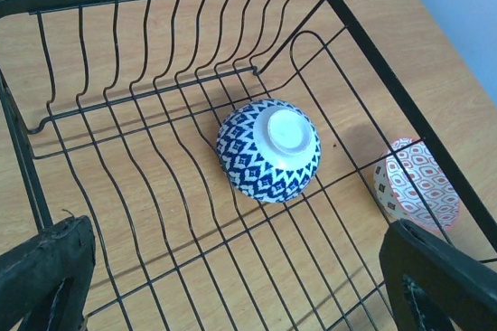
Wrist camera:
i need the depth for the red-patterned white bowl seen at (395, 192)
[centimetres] About 41.4 cm.
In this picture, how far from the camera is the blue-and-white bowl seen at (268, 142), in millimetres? Somewhere near 342 mm.
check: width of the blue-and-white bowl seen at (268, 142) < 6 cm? Nope
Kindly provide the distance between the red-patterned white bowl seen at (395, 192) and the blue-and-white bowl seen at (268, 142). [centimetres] About 18.4 cm apart.
